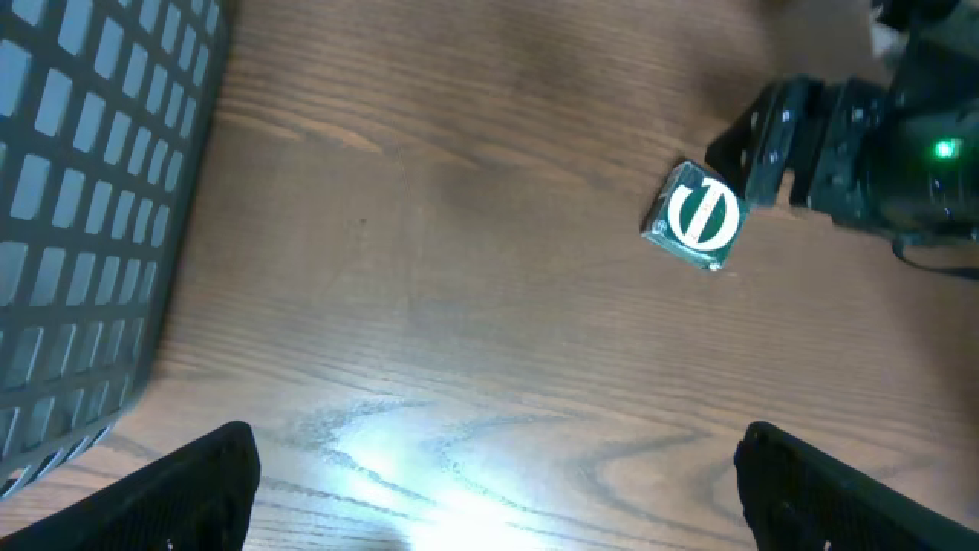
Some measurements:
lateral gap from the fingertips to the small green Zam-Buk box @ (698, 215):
right: 15.5 cm
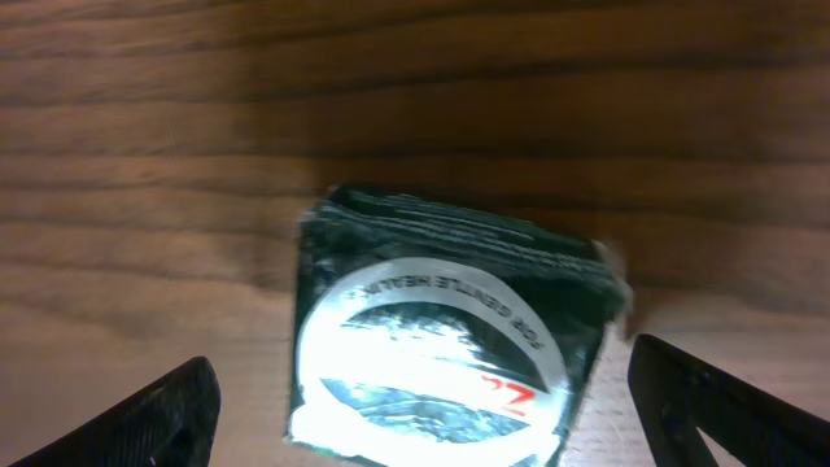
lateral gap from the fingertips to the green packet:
right: 1.0 cm
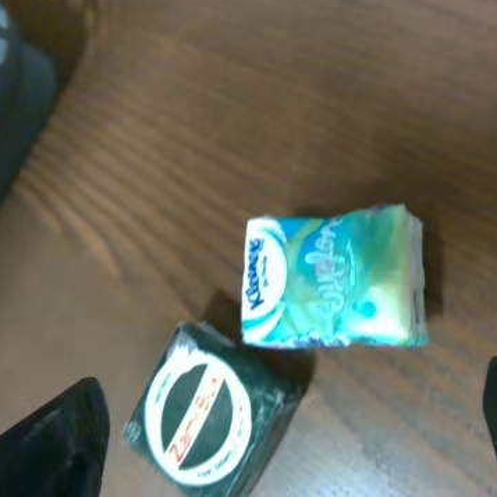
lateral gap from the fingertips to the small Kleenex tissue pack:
right: 2.0 cm
